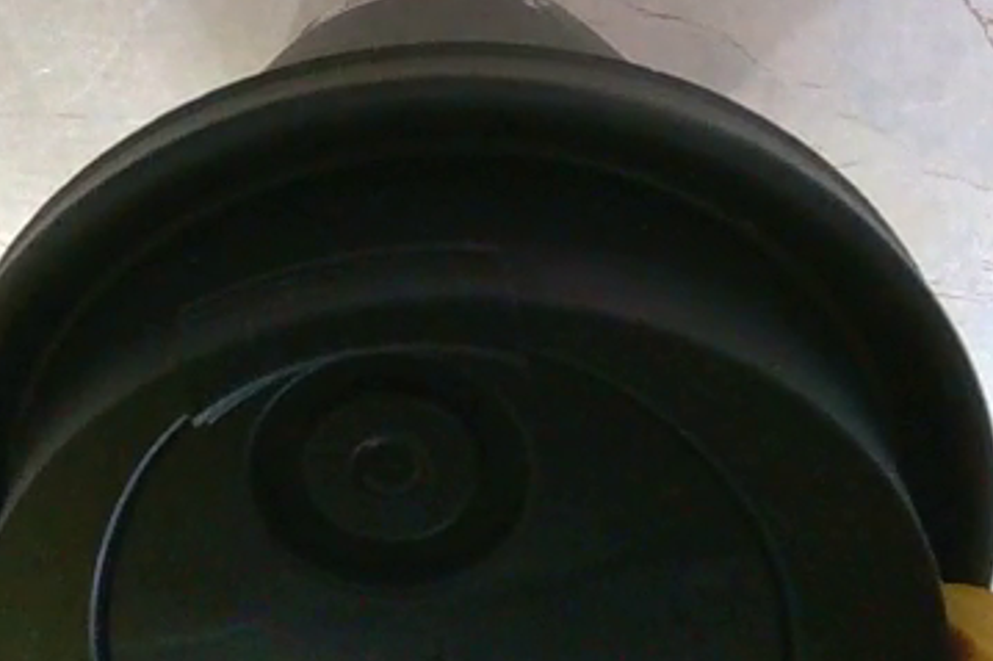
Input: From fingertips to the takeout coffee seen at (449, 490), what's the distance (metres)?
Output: 0.024
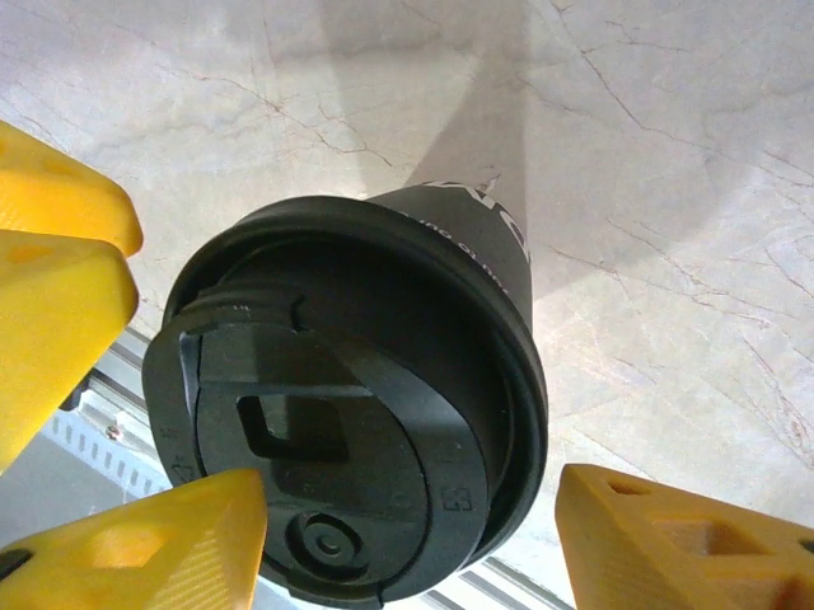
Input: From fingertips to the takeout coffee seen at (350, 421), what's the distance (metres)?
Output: 0.022
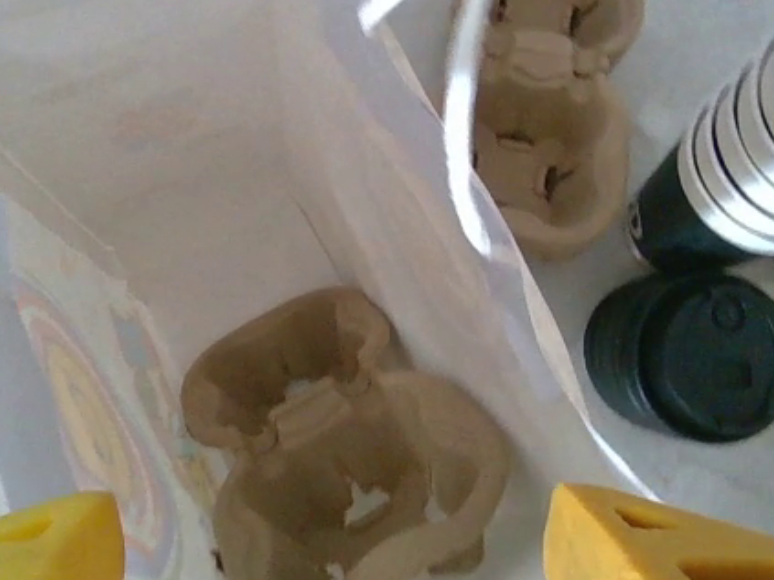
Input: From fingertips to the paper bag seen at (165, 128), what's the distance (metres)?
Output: 0.243
